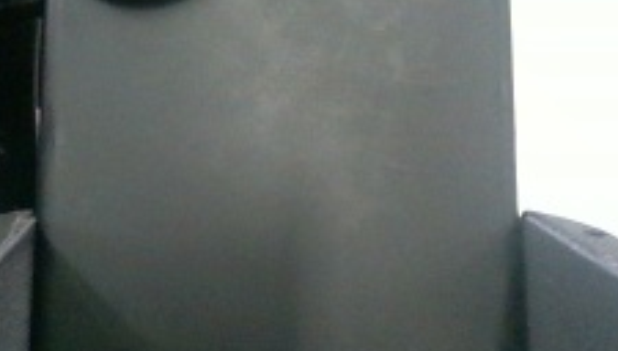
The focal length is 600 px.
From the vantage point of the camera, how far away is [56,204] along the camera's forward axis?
7.8cm

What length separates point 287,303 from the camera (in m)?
0.079

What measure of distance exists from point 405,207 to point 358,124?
13mm

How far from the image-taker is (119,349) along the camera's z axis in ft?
0.249

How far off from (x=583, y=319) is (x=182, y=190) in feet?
0.173

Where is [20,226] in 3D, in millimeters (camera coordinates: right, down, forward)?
(-38, 7, 74)

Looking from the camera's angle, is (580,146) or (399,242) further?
(580,146)

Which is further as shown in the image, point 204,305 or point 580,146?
point 580,146

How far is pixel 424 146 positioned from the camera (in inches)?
3.35

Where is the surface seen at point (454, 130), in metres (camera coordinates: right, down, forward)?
(0.020, -0.006, 0.086)

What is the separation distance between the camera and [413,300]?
0.081 metres

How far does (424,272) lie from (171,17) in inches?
1.95

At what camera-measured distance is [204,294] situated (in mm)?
78

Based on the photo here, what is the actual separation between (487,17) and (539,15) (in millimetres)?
360

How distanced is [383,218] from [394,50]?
0.077 feet

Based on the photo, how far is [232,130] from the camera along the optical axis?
8.2 centimetres

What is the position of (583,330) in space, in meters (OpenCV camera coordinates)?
(0.033, 0.019, 0.078)

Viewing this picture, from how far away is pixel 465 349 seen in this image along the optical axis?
81 millimetres

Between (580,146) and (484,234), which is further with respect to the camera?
(580,146)

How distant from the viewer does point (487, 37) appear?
0.090 metres

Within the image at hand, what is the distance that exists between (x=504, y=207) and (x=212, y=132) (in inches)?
1.62
